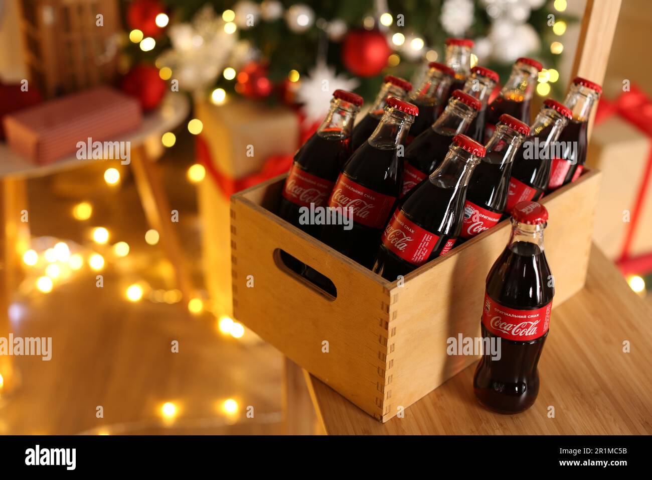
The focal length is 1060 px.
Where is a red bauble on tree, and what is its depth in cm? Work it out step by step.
Pixel: (365, 52)
Edge pixels: (341, 60), (388, 45)
Span in pixels = √((388 − 341)² + (60 − 45)²) = 49 px
True span ≈ 7.2 cm
Distance = focal length × true span / span in pixels = 1060 × 7.2 / 49 = 155.8 cm
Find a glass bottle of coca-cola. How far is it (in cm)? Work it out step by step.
Pixel: (516, 315)
Edge pixels: (502, 411), (532, 202)
Span in pixels = √((532 − 502)² + (411 − 202)²) = 211 px
True span ≈ 20.4 cm
Distance = focal length × true span / span in pixels = 1060 × 20.4 / 211 = 102.5 cm
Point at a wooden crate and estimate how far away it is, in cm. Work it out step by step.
Pixel: (379, 308)
Edge pixels: (233, 313), (586, 274)
Span in pixels = √((586 − 233)² + (313 − 274)²) = 355 px
True span ≈ 35.1 cm
Distance = focal length × true span / span in pixels = 1060 × 35.1 / 355 = 104.8 cm
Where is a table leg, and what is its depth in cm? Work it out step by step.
Pixel: (160, 216)
Edge pixels: (135, 148), (189, 297)
Span in pixels = √((189 − 135)² + (297 − 148)²) = 158 px
True span ≈ 25.9 cm
Distance = focal length × true span / span in pixels = 1060 × 25.9 / 158 = 173.8 cm
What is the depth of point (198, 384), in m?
1.655
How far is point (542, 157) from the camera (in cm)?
108.3
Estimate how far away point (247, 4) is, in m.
1.547
